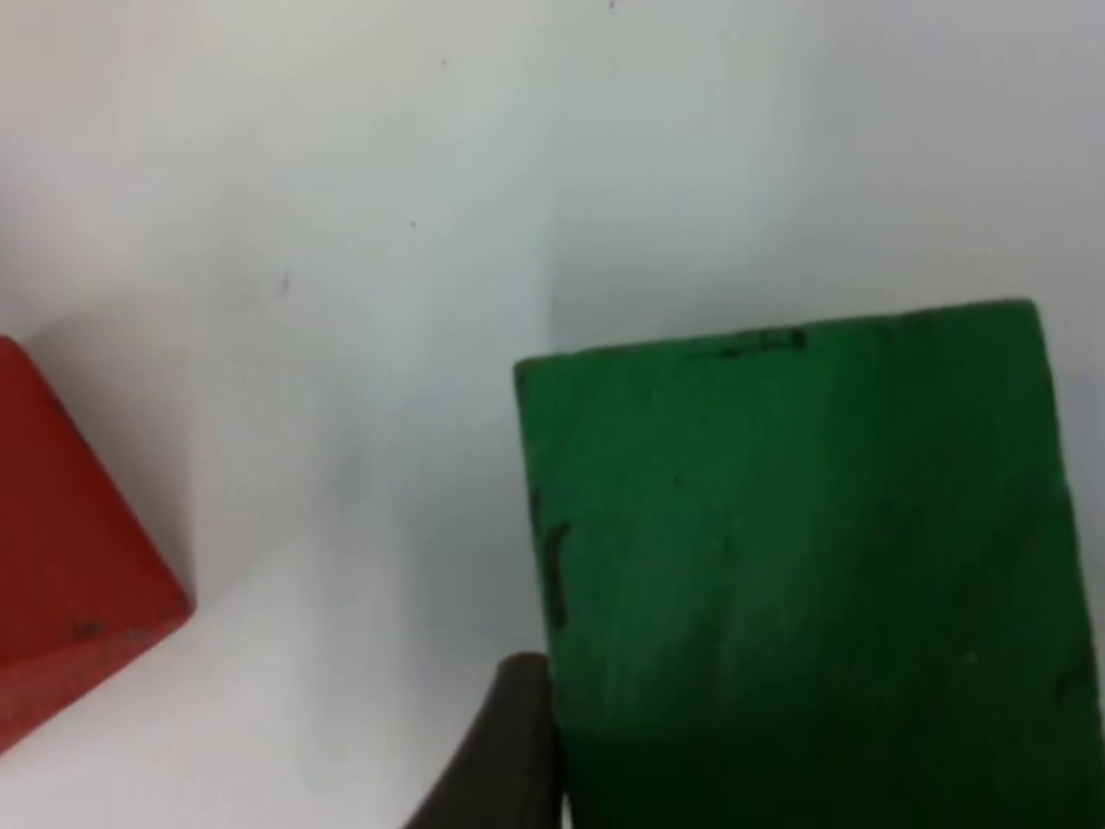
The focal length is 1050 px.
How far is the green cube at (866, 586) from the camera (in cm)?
9.4
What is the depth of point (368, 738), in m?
0.154
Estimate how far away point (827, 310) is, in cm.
15.2
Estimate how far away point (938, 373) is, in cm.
9.9
